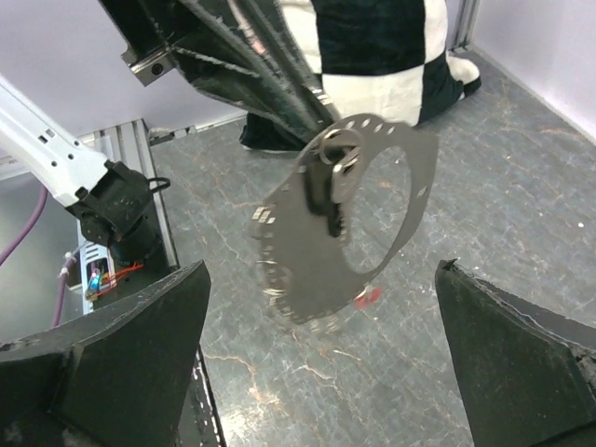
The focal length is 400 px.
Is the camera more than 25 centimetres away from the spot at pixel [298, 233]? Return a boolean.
False
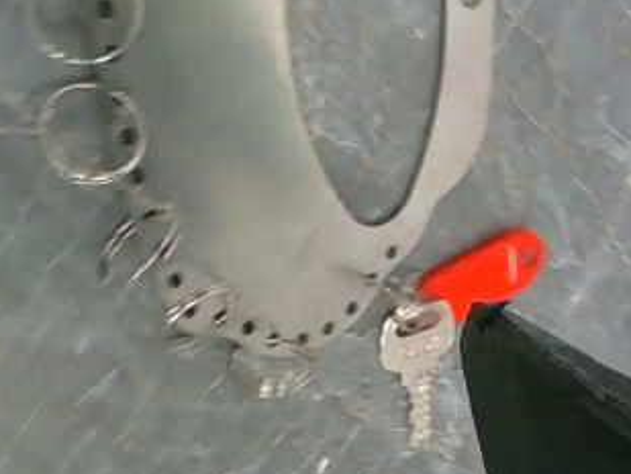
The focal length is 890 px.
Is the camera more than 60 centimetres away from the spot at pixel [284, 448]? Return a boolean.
False
